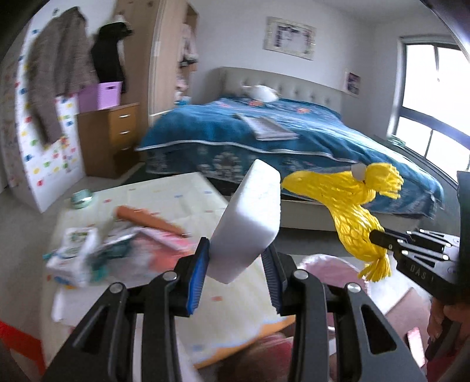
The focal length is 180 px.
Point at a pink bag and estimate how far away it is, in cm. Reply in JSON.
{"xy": [329, 264], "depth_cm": 49.6}
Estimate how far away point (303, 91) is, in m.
2.011
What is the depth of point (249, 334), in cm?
18.4
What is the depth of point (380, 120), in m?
1.698
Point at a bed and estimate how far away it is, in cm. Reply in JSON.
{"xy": [294, 138], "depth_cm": 56.9}
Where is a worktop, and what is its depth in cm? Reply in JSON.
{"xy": [176, 200], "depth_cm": 41.5}
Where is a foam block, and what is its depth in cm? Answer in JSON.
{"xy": [250, 217], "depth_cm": 9.2}
